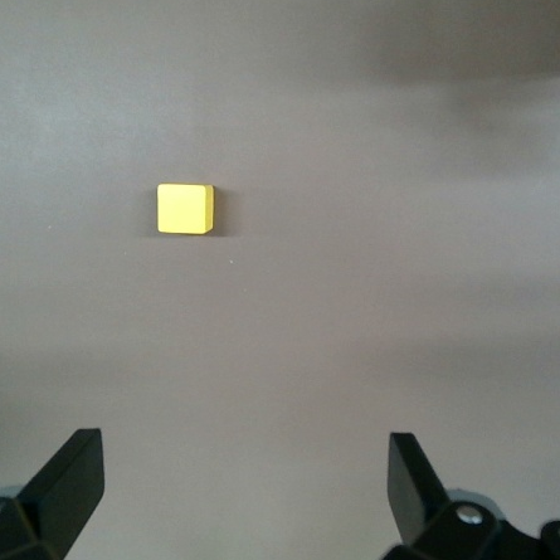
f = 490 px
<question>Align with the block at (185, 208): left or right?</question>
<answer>My answer: left.</answer>
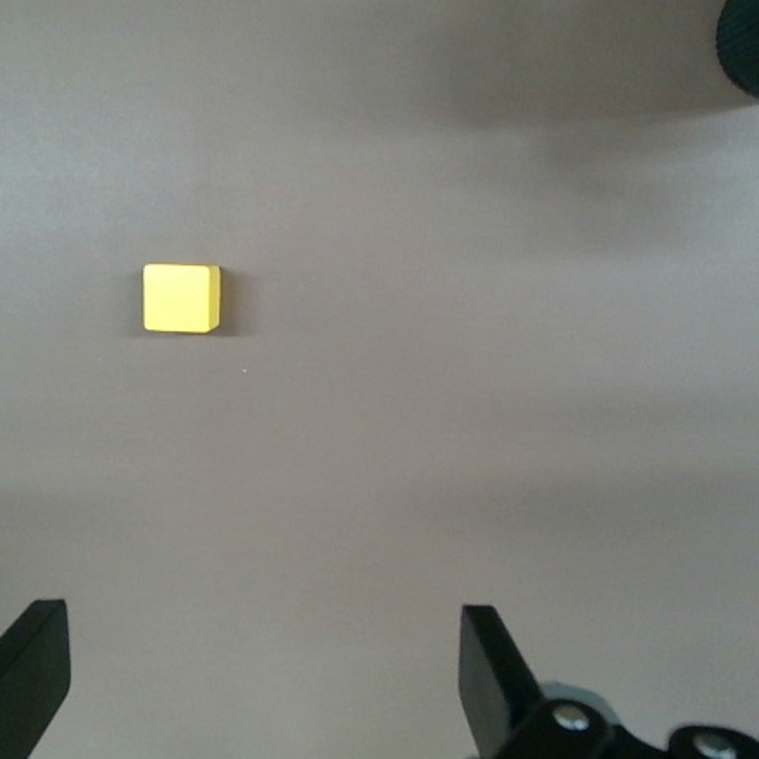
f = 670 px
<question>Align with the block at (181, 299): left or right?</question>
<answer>My answer: left.</answer>
